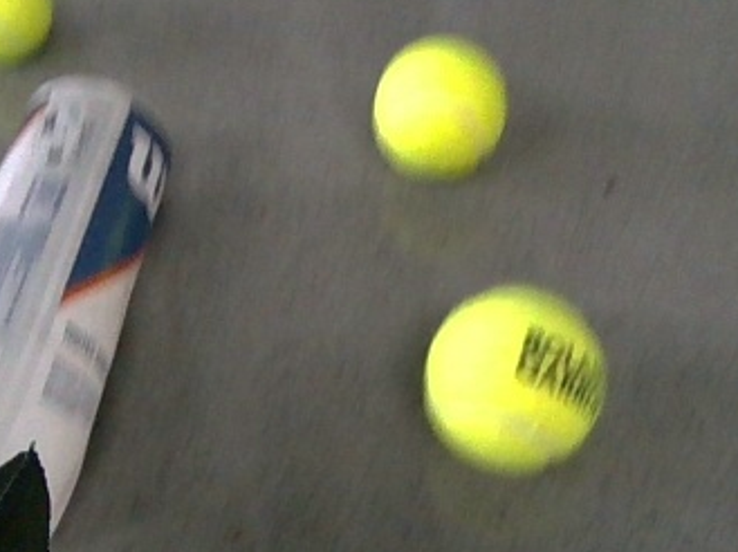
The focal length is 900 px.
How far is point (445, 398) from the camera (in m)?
0.337
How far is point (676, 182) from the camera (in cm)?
45.9
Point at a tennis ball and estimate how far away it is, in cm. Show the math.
Location: (514, 360)
Edge pixels: (514, 286), (514, 474)
Size in pixels = 474 - 286 = 188 px
Real size ≈ 7.2 cm
Depth = focal length * real size / size in pixels = 900 * 7.2 / 188 = 34.5 cm
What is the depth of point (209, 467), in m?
0.369
